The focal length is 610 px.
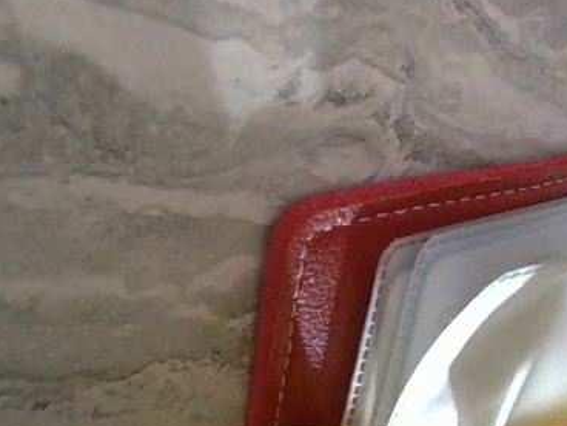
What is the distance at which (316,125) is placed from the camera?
68 mm

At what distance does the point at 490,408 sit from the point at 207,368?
0.052 meters

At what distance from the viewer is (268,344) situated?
0.254 ft

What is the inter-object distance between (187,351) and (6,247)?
26mm

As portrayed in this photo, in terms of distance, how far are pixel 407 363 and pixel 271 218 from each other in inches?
1.36

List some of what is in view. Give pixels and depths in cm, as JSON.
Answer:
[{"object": "crumpled whitish leaf", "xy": [523, 332], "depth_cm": 9.7}]

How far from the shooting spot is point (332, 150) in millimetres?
71

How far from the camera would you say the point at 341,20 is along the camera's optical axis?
64mm

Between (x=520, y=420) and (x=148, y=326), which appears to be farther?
(x=520, y=420)

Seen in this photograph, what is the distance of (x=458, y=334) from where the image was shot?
3.65 inches

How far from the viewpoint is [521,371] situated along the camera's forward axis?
0.323ft

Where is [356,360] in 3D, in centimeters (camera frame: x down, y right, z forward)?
(2.1, 1.0, 8.5)

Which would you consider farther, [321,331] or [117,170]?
[321,331]

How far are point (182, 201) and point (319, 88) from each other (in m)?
0.019

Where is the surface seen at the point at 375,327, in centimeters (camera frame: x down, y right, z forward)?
(1.6, 1.3, 8.4)

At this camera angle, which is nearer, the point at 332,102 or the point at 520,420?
the point at 332,102

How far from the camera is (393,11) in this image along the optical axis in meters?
0.067

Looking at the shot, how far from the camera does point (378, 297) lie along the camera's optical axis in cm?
8.2
